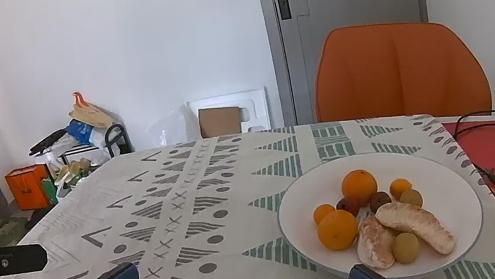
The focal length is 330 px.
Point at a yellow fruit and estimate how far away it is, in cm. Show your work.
Location: (338, 229)
Edges: (325, 246), (351, 213)
Size in pixels = sqrt((351 - 325)**2 + (246 - 213)**2) = 42 px
Real size ~ 4.0 cm
Depth = focal length * real size / size in pixels = 330 * 4.0 / 42 = 31.4 cm
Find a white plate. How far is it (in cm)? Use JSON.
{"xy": [450, 199], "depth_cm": 29.8}
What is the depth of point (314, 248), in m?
0.297
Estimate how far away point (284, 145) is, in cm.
54.7
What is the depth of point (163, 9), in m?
1.617
